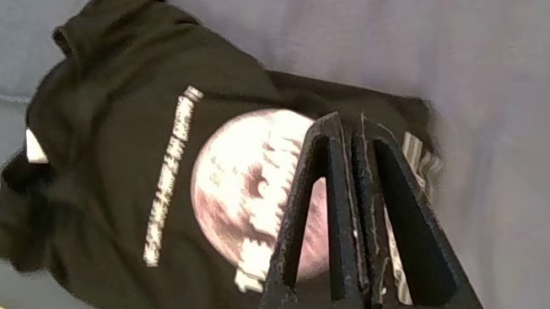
Question: Estimate depth: the point at (313, 10). Answer in inches. Reply in plain English.
Answer: The distance from the camera to the point at (313, 10) comes out to 20.4 in.

Question: Camera distance of the point at (24, 229) in inches? Reply in plain English.
Answer: In this image, the depth of the point at (24, 229) is roughly 17.2 in.

Question: Give me the depth of the point at (496, 99). Answer in inches. Reply in plain English.
Answer: The depth of the point at (496, 99) is 18.9 in.

